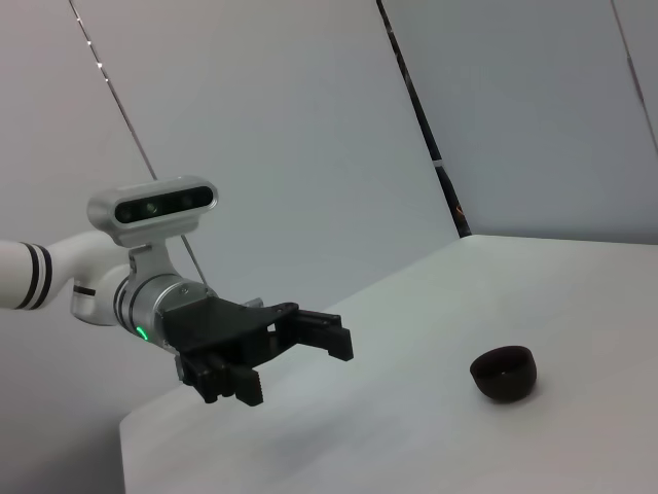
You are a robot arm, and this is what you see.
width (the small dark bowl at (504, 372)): 5 cm
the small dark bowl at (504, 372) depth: 51 cm
